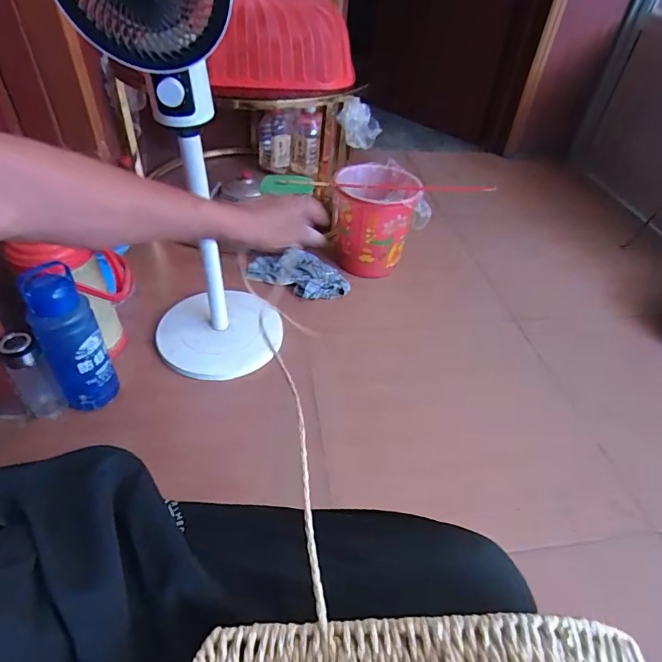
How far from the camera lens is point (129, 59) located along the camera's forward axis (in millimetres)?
608

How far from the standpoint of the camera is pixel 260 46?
3.518ft

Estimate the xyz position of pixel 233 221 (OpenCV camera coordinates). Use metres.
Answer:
(-0.115, -0.129, 0.523)

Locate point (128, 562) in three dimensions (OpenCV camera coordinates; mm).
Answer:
(-143, 164, 315)

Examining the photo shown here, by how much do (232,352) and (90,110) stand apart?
0.718 metres

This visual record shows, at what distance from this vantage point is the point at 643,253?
1480 mm

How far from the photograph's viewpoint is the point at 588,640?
0.780 ft

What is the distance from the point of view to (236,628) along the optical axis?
0.265m

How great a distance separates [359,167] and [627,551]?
3.692ft

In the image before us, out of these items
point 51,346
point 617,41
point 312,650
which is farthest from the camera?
point 617,41

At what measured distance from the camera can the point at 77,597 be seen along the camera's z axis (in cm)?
29.3

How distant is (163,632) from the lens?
29.6 cm

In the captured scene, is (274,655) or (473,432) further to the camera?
(473,432)

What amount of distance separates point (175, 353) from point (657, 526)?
3.426ft

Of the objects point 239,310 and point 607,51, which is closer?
point 239,310

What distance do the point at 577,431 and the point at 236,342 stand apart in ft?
2.463

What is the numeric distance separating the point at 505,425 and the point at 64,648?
0.827 metres

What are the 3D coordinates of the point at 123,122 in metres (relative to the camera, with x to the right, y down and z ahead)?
(-0.593, -0.597, 1.268)

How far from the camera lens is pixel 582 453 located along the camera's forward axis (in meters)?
0.855

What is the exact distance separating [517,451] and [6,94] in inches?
52.31

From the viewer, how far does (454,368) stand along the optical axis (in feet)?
3.488

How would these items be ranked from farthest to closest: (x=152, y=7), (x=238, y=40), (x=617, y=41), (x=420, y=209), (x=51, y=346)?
(x=617, y=41), (x=420, y=209), (x=238, y=40), (x=51, y=346), (x=152, y=7)

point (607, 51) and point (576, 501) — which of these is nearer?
point (576, 501)
